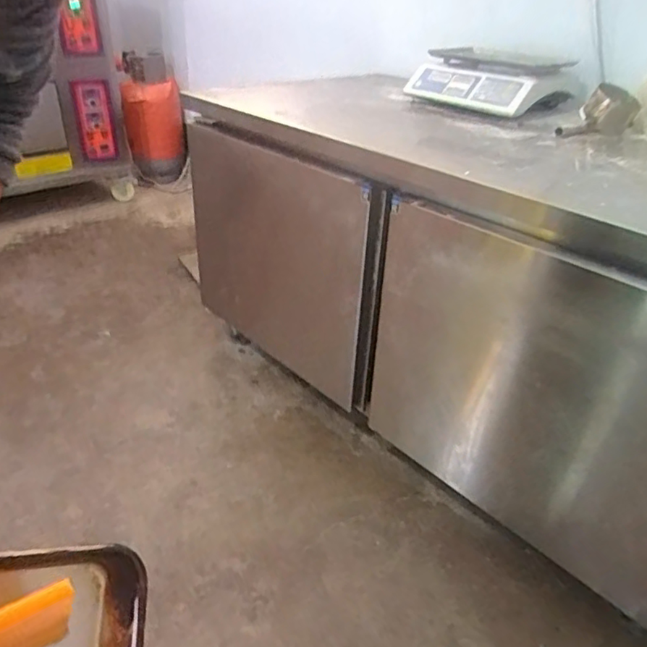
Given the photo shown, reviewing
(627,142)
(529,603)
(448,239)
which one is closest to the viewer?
(448,239)

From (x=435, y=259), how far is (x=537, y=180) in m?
0.22

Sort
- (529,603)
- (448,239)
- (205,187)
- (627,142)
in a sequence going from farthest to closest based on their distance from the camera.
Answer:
(205,187), (627,142), (529,603), (448,239)

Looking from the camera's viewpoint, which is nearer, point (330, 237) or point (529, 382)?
point (529, 382)

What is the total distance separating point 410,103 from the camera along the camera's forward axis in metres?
1.55

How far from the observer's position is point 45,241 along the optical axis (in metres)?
2.60

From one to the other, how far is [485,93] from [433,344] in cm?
70.1

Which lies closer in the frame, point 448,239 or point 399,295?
point 448,239

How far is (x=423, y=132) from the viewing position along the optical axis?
144.3 centimetres

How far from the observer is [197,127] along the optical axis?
154.2cm

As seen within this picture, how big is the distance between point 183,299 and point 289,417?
2.497 ft

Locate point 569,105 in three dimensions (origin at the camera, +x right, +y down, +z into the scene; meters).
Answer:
(0.652, -0.579, 1.473)

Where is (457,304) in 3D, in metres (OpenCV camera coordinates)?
(0.252, -0.036, 1.043)

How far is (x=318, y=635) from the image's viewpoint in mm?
1063

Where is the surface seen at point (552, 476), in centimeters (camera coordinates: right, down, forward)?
(41.8, 28.0, 101.5)

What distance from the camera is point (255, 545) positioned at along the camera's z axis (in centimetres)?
123.0

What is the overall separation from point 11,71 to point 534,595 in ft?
4.13

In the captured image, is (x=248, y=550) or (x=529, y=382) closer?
(x=529, y=382)

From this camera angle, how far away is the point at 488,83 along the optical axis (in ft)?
4.63

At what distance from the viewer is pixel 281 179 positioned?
1368mm

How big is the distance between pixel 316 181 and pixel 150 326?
3.626 ft

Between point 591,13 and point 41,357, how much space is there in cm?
191.3

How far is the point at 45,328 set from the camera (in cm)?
194.9
